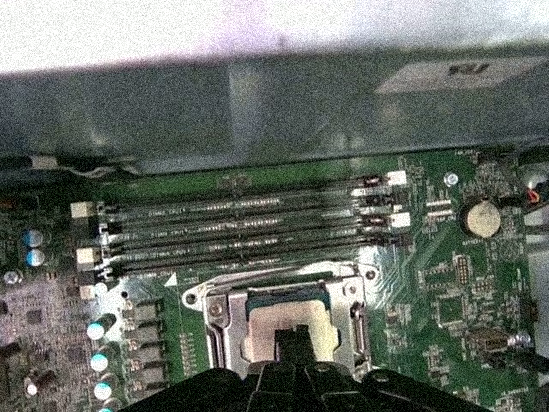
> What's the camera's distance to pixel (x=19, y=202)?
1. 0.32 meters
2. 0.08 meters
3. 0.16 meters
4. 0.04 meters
3. 0.16 meters
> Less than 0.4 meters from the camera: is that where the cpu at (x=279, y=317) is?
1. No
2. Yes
2. Yes
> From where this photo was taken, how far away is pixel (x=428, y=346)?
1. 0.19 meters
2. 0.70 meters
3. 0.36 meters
1. 0.19 meters
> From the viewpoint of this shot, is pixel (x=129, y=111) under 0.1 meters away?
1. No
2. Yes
2. Yes
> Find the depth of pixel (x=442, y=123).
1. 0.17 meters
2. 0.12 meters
2. 0.12 meters
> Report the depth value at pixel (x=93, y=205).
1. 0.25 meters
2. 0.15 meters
2. 0.15 meters
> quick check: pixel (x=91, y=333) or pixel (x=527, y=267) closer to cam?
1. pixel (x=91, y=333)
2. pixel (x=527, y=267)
1. pixel (x=91, y=333)
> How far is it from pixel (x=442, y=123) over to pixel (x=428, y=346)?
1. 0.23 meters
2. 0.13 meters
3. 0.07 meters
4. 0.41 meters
2. 0.13 meters
